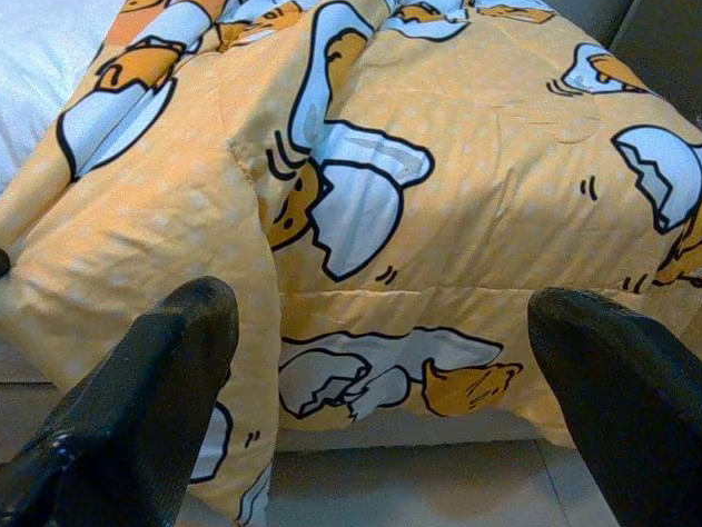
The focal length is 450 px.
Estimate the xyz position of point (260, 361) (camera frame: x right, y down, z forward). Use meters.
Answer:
(-0.080, 0.085, 0.389)

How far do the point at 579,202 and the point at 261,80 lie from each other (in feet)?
1.067

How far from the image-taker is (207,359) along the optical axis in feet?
0.276

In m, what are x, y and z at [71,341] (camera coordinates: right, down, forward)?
(-0.201, 0.056, 0.318)

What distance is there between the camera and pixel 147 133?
0.367 meters

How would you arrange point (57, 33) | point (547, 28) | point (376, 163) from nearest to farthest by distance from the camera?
point (376, 163) → point (57, 33) → point (547, 28)

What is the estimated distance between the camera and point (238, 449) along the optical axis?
44.0 cm

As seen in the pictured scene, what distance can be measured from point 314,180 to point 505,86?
263 millimetres

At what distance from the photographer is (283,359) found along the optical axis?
0.507 m

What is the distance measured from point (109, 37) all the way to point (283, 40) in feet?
0.795

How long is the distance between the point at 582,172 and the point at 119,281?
0.430 meters

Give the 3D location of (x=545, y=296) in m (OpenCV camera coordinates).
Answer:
(0.042, 0.007, 0.098)

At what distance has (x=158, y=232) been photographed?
31.6 centimetres

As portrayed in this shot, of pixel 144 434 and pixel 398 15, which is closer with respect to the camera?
pixel 144 434

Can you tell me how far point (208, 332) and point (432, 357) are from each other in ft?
1.551

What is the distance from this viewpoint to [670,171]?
46.3 cm

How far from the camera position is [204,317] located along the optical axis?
82 millimetres

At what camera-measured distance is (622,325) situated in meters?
0.077

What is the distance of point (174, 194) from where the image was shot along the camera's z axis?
322mm

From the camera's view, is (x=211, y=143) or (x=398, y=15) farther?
(x=398, y=15)

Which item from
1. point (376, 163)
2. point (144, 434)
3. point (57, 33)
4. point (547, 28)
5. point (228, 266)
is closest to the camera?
point (144, 434)

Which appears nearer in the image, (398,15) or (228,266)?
(228,266)

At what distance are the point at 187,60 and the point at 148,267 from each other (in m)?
0.240
